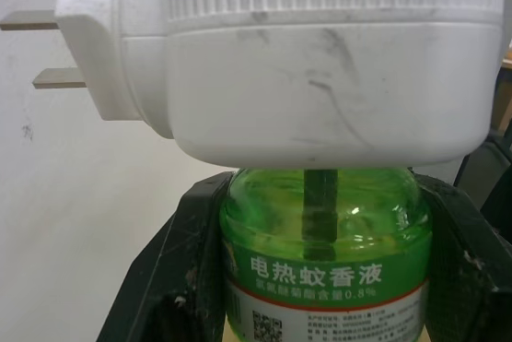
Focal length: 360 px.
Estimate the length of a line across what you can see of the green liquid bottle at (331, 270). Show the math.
Actual size ≈ 3.7 cm
Edge pixels: (226, 271), (426, 270)
Size in pixels = sqrt((426 - 226)^2 + (271 - 270)^2) = 200 px
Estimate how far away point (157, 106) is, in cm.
6.0
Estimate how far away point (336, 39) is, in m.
0.049
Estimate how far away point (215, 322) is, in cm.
6.6
